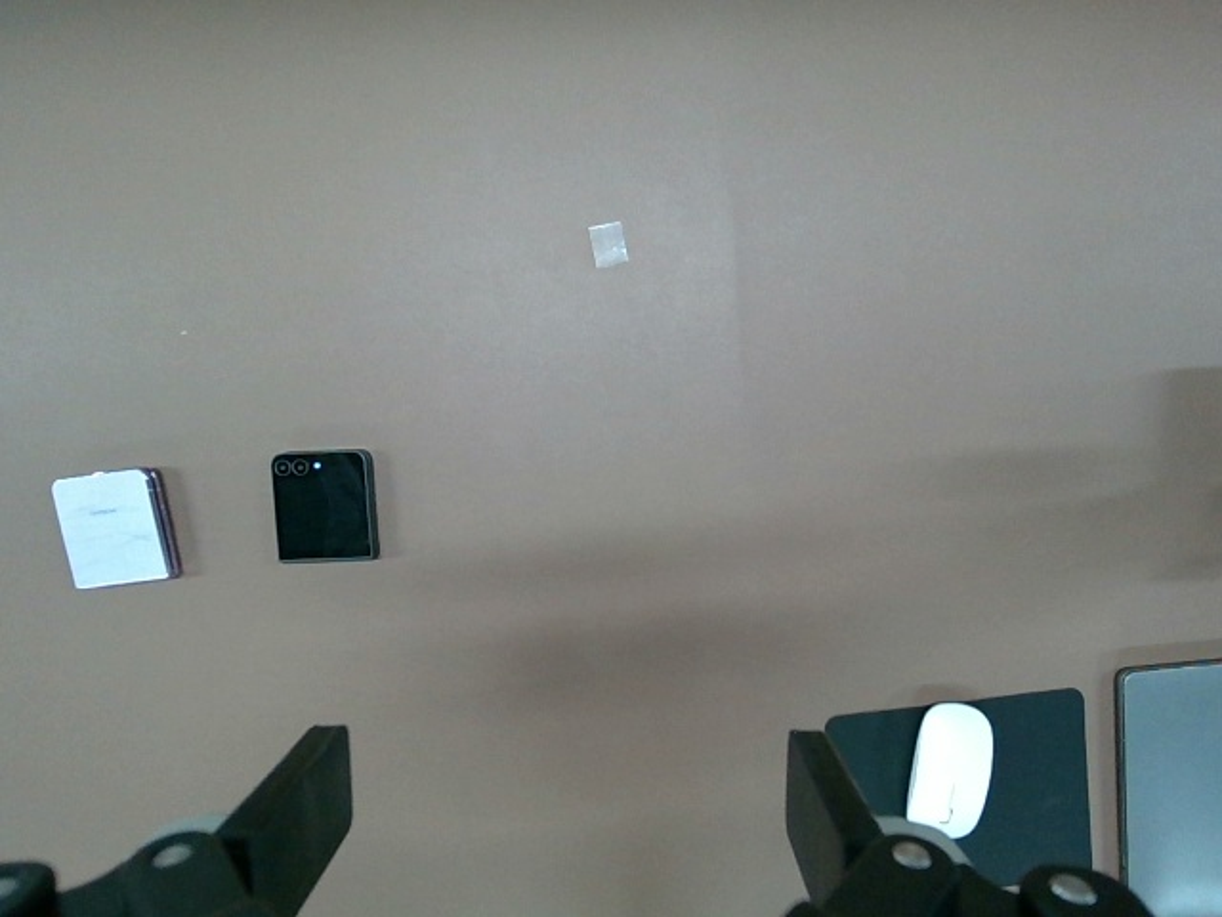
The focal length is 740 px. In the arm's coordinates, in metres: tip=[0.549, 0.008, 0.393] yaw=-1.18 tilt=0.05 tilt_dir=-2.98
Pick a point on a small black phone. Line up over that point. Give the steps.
Small black phone: pixel (319, 488)
Where the gripper would land: (609, 476)
Error right in the picture: about -0.219 m
Error up in the picture: about -0.004 m
Picture right, in the arm's axes = (cos(yaw), sin(yaw)) = (cos(-1.18), sin(-1.18)) = (0.381, -0.925)
Picture up, in the arm's axes = (-sin(yaw), cos(yaw)) = (0.925, 0.381)
Move = error right * picture right + error up * picture up = -0.219 * (0.381, -0.925) + (-0.004) * (0.925, 0.381) = (-0.087, 0.201) m
Goal = tip + move = (0.549, 0.008) + (-0.087, 0.201) = (0.462, 0.209) m
Length of the move = sqrt((-0.087)^2 + 0.201^2) = 0.219 m
Lined up before the move (within 0.02 m)? 0.219 >= 0.02, so no
